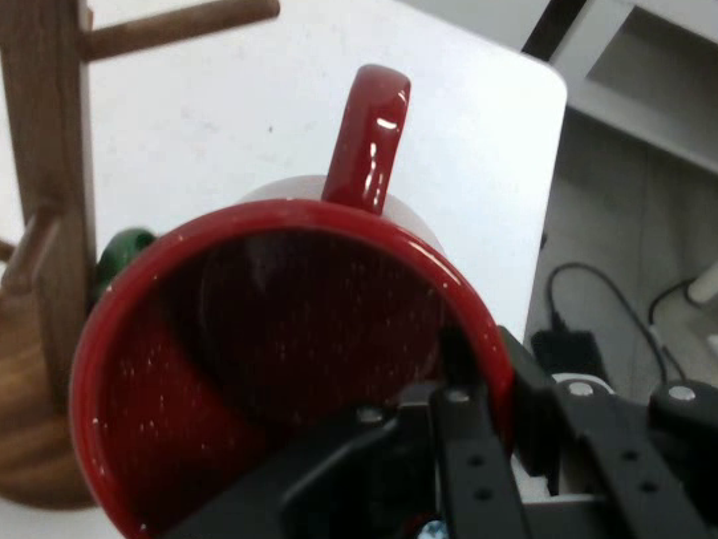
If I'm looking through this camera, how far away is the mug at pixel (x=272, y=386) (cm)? 23.5 cm
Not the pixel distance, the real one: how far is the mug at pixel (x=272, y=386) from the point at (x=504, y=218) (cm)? 40.8 cm
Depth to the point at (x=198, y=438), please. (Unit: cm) 21.3 cm
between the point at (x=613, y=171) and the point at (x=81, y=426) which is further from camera The point at (x=613, y=171)
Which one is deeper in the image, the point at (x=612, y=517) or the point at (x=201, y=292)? The point at (x=201, y=292)
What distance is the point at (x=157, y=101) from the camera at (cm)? 57.5 cm
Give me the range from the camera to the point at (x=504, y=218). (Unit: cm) 61.2 cm
